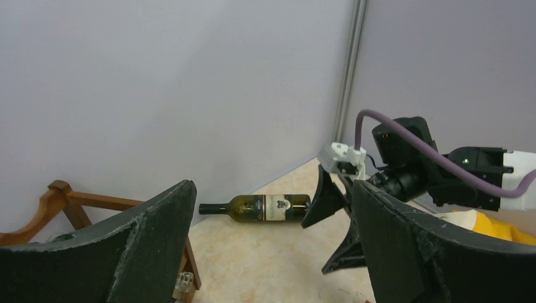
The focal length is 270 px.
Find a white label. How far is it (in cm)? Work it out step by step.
Position in the image: (278, 204)
Edge pixels: (277, 195), (277, 220)
Size in the image = 220 - 195 = 25 px
Physical size ≈ 6.4 cm
Distance from the camera = focal length · physical size / size in the image = 270 · 6.4 / 25 = 69.1 cm
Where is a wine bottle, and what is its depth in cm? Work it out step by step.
Position in the image: (250, 207)
Edge pixels: (254, 195), (254, 221)
Size in the image = 221 - 195 = 26 px
Physical size ≈ 6.6 cm
Distance from the camera = focal length · physical size / size in the image = 270 · 6.6 / 26 = 68.5 cm
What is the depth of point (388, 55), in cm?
78.2
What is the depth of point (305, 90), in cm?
81.0
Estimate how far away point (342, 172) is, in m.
0.353
